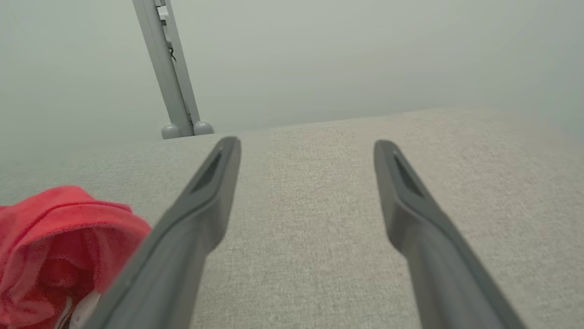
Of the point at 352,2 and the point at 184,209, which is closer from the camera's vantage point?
the point at 184,209

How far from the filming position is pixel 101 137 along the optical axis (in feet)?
2.502

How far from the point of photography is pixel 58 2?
23.52 inches

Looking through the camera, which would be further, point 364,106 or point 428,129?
point 364,106

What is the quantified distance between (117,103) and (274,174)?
528 millimetres

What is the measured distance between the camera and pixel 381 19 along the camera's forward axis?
2.032 feet

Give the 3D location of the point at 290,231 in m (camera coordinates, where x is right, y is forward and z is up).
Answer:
(-0.001, 0.276, -0.052)

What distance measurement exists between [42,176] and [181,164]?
162 mm

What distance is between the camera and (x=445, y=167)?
33.2cm

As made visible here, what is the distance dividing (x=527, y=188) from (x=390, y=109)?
0.462 m

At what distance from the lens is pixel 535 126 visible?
0.385 metres

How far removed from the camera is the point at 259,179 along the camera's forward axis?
13.31 inches

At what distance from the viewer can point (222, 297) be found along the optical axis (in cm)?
23.4

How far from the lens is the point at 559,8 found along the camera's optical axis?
600mm

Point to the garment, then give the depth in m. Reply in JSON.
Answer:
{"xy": [8, 274], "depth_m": 0.143}

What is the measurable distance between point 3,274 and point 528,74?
859 millimetres

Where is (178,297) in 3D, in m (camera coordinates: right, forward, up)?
(-0.021, 0.066, -0.024)

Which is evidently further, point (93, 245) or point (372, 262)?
point (372, 262)
